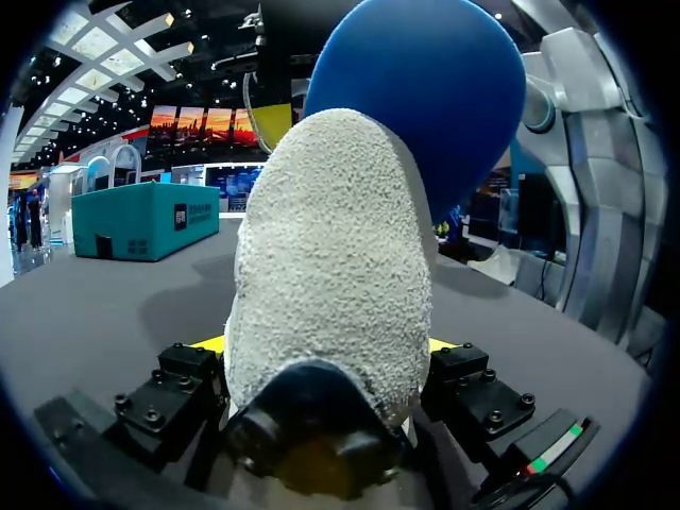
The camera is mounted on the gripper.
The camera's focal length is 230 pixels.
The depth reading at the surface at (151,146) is 3897 millimetres.
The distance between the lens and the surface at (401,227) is 61 millimetres.
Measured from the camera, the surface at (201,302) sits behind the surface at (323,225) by 148 millimetres.
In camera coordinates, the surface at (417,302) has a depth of 57 millimetres.
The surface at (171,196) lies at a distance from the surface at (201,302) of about 274 millimetres.
